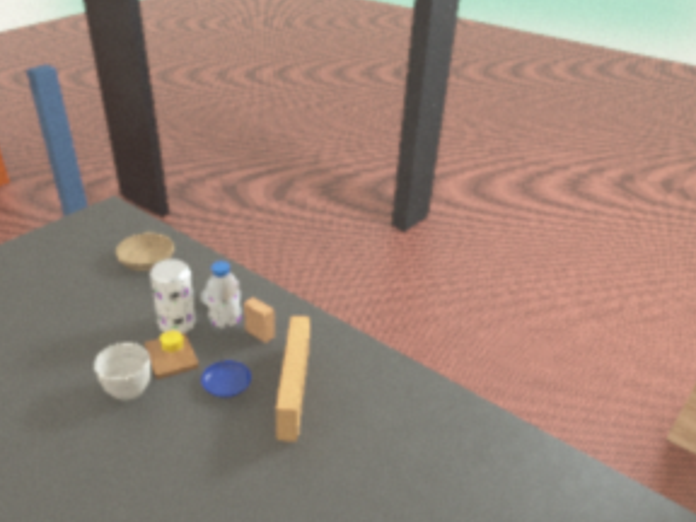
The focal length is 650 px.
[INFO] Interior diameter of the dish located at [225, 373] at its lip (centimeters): 7.9
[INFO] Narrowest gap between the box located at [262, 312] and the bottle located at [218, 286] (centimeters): 1.5
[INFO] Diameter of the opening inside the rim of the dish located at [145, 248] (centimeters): 11.1
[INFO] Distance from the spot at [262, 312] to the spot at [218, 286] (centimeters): 8.7
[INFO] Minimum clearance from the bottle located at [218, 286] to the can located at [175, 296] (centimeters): 2.7
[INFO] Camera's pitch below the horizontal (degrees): 34
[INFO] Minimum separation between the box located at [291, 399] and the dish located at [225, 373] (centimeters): 5.6
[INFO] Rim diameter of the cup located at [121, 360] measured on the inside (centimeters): 8.1
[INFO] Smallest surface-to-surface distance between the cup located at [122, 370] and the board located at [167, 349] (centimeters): 1.4
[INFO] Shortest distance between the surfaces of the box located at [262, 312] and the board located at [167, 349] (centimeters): 10.6
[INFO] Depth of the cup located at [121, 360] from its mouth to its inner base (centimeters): 5.8
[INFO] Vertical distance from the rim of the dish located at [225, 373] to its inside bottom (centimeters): 1.1
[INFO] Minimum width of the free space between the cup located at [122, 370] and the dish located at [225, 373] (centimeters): 8.3
